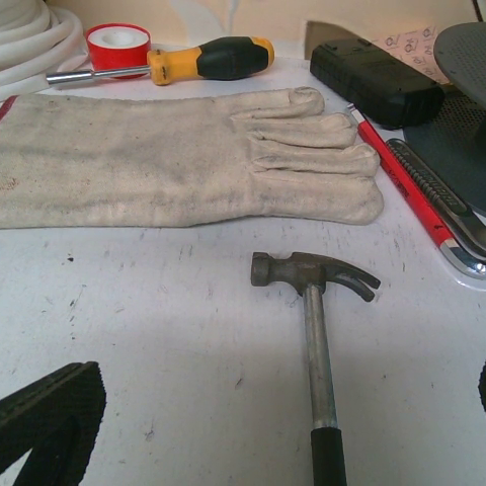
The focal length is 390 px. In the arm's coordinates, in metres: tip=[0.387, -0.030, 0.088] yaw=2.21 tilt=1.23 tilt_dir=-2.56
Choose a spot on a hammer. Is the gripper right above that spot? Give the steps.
Hammer: pixel (306, 272)
Where the gripper would land: (255, 462)
Gap right in the picture ≈ 0.018 m
Gap up in the picture ≈ 0.083 m
Picture right, in the arm's axes = (cos(yaw), sin(yaw)) = (cos(2.21), sin(2.21)) = (-0.597, 0.803)
Picture up, in the arm's axes = (-sin(yaw), cos(yaw)) = (-0.803, -0.597)
Move = gap right × picture right + gap up × picture up = 0.018 × (-0.597, 0.803) + 0.083 × (-0.803, -0.597) = (-0.077, -0.035) m
Target = tip + move = (0.387, -0.030) + (-0.077, -0.035) = (0.310, -0.065) m
Length of the move = √((-0.077)² + (-0.035)²) = 0.085 m
Lined up (within 0.02 m)? 0.085 ≥ 0.02, so no
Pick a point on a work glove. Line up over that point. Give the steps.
Work glove: pixel (63, 161)
Where the gripper would land: (255, 462)
Gap right in the picture ≈ -0.122 m
Gap up in the picture ≈ 0.144 m
Picture right, in the arm's axes = (cos(yaw), sin(yaw)) = (cos(2.21), sin(2.21)) = (-0.597, 0.803)
Picture up, in the arm's axes = (-sin(yaw), cos(yaw)) = (-0.803, -0.597)
Move = gap right × picture right + gap up × picture up = -0.122 × (-0.597, 0.803) + 0.144 × (-0.803, -0.597) = (-0.043, -0.184) m
Target = tip + move = (0.387, -0.030) + (-0.043, -0.184) = (0.344, -0.214) m
Length of the move = √((-0.043)² + (-0.184)²) = 0.189 m
Lined up before moving (within 0.02 m)? 0.189 ≥ 0.02, so no
